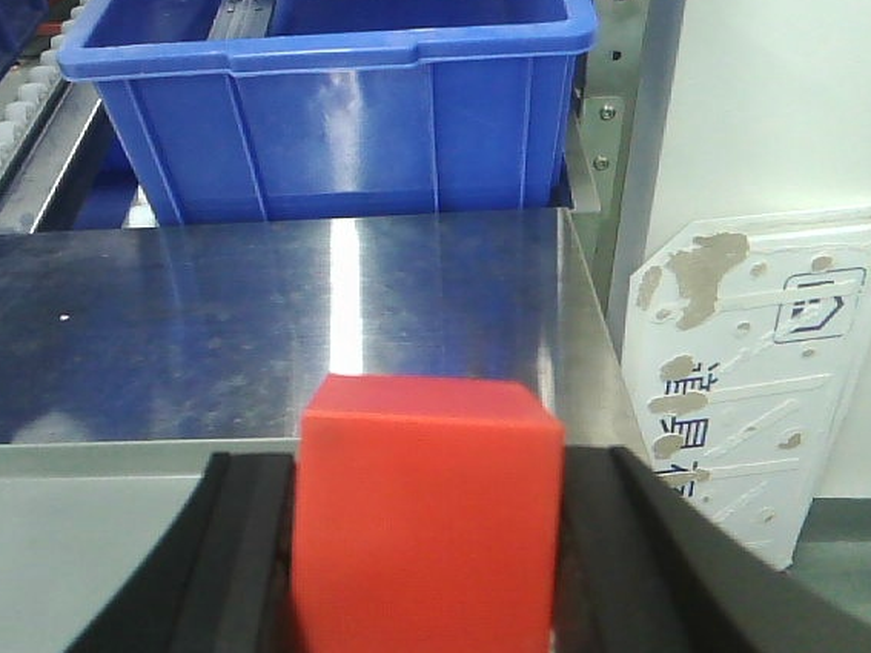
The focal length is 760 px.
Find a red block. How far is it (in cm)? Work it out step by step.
Position in the image: (429, 486)
Opposite edges: (296, 517), (556, 534)
Size in the image = √((556 − 296)² + (534 − 517)²) = 261 px
Actual size ≈ 3.2 cm
Distance = focal length × actual size / size in the image = 760 × 3.2 / 261 = 9.3 cm
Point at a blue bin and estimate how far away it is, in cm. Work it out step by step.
Position in the image: (403, 89)
Opposite edges: (99, 88), (569, 88)
Size in the image = 569 − 99 = 470 px
Actual size ≈ 31.7 cm
Distance = focal length × actual size / size in the image = 760 × 31.7 / 470 = 51.3 cm
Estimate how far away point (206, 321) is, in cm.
49.6
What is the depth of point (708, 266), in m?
0.875
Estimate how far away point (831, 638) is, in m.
0.069
